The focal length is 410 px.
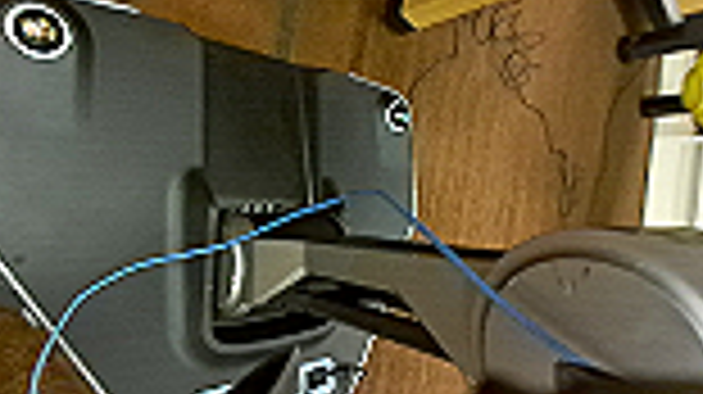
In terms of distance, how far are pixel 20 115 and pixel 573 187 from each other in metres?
2.073

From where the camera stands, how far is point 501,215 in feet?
5.049

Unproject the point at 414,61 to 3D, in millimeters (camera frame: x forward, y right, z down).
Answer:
(1194, 185, -398)

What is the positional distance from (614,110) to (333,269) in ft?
7.981

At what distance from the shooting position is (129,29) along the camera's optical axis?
484 mm

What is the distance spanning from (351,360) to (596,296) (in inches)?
20.99

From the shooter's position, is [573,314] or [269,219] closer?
[573,314]

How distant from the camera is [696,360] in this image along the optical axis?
6.60 inches

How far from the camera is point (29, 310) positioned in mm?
426

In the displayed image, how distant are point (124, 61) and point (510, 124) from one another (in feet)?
4.527

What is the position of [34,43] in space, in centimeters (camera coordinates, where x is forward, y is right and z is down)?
(42.0, -32.1, -15.7)

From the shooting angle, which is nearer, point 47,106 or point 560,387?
point 560,387

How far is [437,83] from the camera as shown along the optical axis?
49.70 inches

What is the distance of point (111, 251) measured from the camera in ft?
1.534

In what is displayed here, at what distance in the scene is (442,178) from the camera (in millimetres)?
1304

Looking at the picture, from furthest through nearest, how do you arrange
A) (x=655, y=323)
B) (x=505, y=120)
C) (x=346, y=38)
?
(x=505, y=120), (x=346, y=38), (x=655, y=323)

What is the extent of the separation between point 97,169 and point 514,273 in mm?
445

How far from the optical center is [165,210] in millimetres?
496

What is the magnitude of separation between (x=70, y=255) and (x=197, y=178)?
15.5cm

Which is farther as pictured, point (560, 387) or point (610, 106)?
point (610, 106)

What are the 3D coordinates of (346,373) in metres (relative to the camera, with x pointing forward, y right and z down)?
(0.650, -0.007, 0.279)

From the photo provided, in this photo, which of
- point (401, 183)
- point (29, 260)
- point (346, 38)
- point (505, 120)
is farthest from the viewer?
point (505, 120)

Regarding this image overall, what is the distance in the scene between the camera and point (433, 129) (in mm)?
1262
